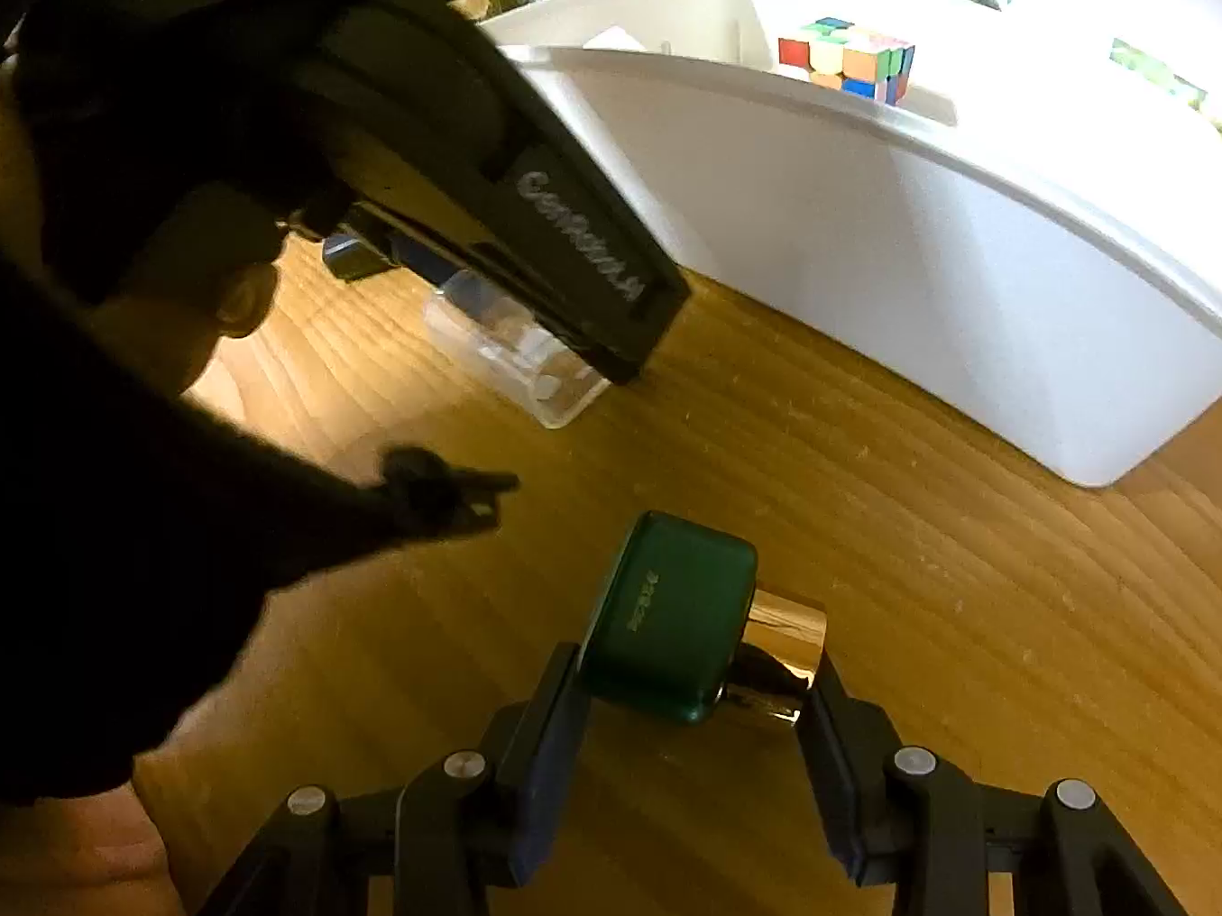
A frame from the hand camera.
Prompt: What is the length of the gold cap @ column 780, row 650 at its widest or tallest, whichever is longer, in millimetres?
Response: 23 millimetres

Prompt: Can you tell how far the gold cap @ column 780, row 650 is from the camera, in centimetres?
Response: 10.0 centimetres

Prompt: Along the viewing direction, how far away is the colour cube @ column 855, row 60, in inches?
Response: 7.6 inches

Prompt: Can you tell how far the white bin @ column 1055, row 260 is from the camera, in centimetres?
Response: 9.2 centimetres

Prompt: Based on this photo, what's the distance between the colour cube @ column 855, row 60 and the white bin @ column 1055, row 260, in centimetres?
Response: 19.2 centimetres

